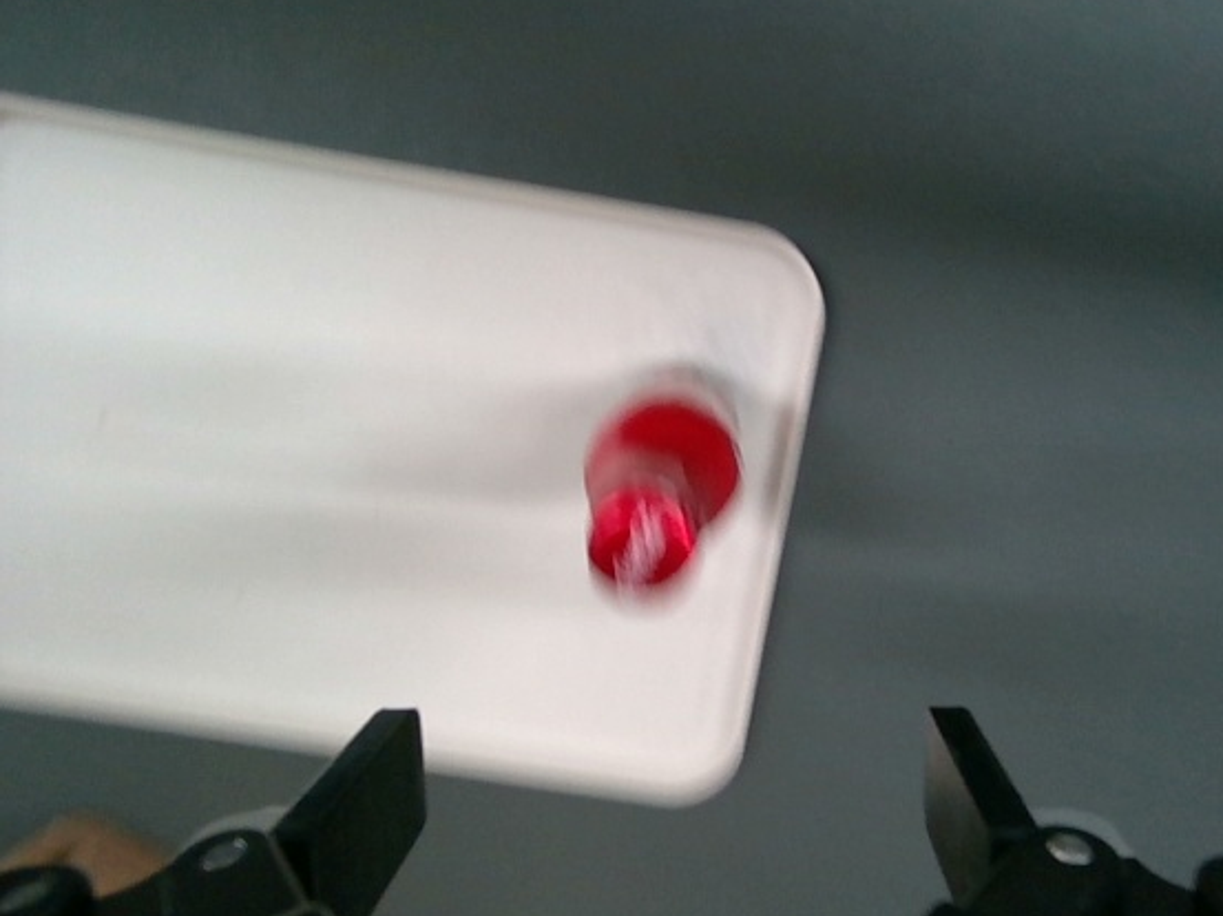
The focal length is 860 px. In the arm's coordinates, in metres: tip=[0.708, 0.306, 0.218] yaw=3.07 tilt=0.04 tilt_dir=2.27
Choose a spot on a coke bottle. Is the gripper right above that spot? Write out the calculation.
Coke bottle: pixel (657, 485)
Spot straight below the gripper: (674, 594)
Error right in the image ≈ -0.004 m
Error up in the image ≈ 0.029 m
Image right, in the arm's axes = (cos(yaw), sin(yaw)) = (cos(3.07), sin(3.07)) = (-0.997, 0.072)
Image up, in the arm's axes = (-sin(yaw), cos(yaw)) = (-0.072, -0.997)
Move = error right * image right + error up * image up = -0.004 * (-0.997, 0.072) + 0.029 * (-0.072, -0.997) = (0.002, -0.029) m
New position = tip + move = (0.708, 0.306) + (0.002, -0.029) = (0.710, 0.277) m
Distance to move = sqrt(0.002^2 + (-0.029)^2) = 0.029 m
Lined up (within 0.02 m)? 0.029 >= 0.02, so no
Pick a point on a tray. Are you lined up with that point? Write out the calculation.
Tray: pixel (335, 523)
Spot straight below the gripper: (674, 594)
Error right in the image ≈ -0.163 m
Error up in the image ≈ -0.022 m (measured in the arm's xy plane; from this camera angle, the point appears above the landing spot)
Image right, in the arm's axes = (cos(yaw), sin(yaw)) = (cos(3.07), sin(3.07)) = (-0.997, 0.072)
Image up, in the arm's axes = (-sin(yaw), cos(yaw)) = (-0.072, -0.997)
Move = error right * image right + error up * image up = -0.163 * (-0.997, 0.072) + (-0.022) * (-0.072, -0.997) = (0.164, 0.010) m
New position = tip + move = (0.708, 0.306) + (0.164, 0.010) = (0.872, 0.316) m
Distance to move = sqrt(0.164^2 + 0.010^2) = 0.164 m
Lined up (within 0.02 m)? 0.164 >= 0.02, so no
